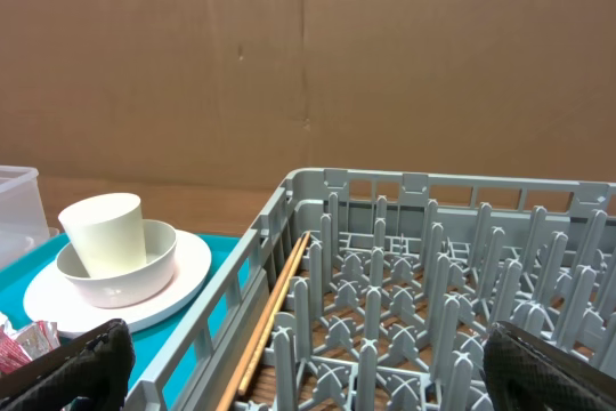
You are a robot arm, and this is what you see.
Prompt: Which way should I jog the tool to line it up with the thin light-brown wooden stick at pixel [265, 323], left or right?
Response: left

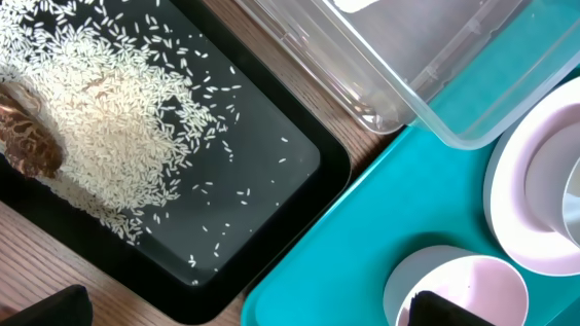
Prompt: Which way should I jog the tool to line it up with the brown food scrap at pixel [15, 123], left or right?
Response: left

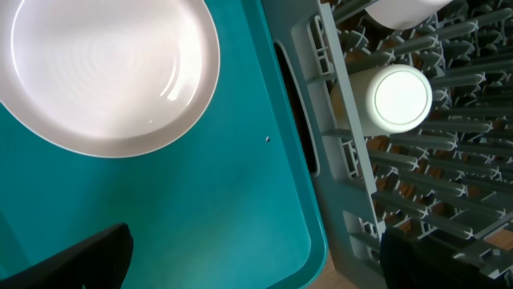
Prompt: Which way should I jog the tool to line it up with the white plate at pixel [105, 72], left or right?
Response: left

